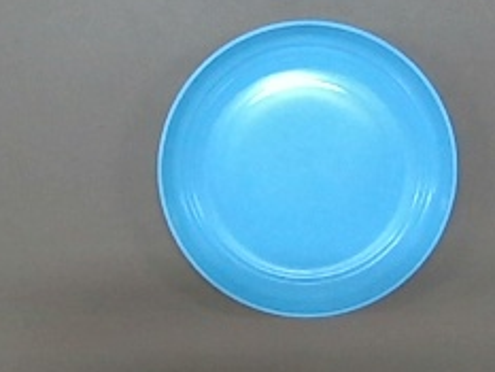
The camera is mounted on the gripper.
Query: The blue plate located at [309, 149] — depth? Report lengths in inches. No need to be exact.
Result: Approximately 22 in
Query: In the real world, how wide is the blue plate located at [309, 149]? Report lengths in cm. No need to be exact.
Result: Approximately 20 cm
